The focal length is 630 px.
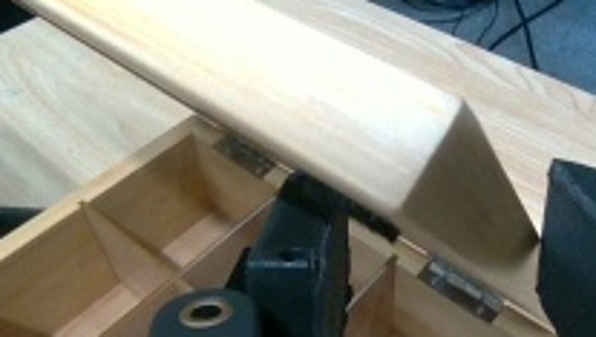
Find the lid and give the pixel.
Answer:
[208,41]

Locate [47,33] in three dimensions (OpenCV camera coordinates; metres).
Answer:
(-0.212, -0.116, 0.575)

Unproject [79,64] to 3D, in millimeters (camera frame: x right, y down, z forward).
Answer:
(-174, -84, 537)

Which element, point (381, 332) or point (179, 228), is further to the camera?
point (179, 228)

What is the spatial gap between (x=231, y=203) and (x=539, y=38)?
1384 mm

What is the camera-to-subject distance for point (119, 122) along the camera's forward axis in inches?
18.95

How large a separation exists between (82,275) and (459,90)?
0.297 m

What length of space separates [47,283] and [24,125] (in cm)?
19.9

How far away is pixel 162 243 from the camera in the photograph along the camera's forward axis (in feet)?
1.247

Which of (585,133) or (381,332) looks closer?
(381,332)

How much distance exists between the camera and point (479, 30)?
1.555 metres

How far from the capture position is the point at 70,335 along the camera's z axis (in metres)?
0.345

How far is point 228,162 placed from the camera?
1.121 ft

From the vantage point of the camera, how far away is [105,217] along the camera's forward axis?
31.3 centimetres

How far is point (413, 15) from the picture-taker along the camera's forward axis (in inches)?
63.04

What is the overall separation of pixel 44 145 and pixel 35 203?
0.055 metres

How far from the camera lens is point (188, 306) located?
71 mm
